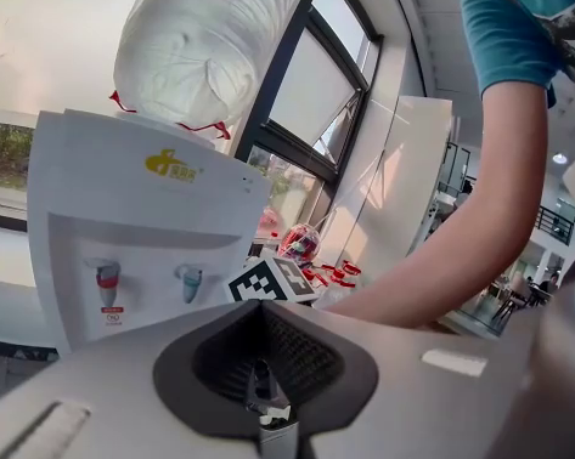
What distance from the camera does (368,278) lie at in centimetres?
125.8

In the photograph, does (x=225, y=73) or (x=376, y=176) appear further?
(x=376, y=176)

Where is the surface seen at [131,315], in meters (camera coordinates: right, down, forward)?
(-0.229, 0.137, 0.207)

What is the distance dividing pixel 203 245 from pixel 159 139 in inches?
5.79

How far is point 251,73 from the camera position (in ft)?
0.738

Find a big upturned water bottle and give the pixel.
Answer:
(209, 16)

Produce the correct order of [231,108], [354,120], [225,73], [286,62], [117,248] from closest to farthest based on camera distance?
1. [117,248]
2. [225,73]
3. [231,108]
4. [286,62]
5. [354,120]

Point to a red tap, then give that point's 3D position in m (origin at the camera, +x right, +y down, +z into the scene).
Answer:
(107, 276), at (-0.191, 0.056, 0.141)

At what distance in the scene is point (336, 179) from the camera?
1.448m

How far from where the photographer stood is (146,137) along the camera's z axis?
0.128m

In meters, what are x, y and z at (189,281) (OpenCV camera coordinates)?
(-0.129, 0.071, 0.220)

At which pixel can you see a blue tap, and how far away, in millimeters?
[190,276], 220 millimeters

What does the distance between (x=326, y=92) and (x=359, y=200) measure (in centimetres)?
81.7

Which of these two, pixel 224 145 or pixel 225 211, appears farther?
pixel 224 145

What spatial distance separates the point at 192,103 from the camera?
6.97 inches

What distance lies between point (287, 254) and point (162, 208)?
3.221ft

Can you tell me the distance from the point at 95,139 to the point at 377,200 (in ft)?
4.682

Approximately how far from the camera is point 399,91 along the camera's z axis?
3.723 ft

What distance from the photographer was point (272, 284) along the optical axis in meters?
0.191

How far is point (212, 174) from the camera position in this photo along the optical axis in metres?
0.190
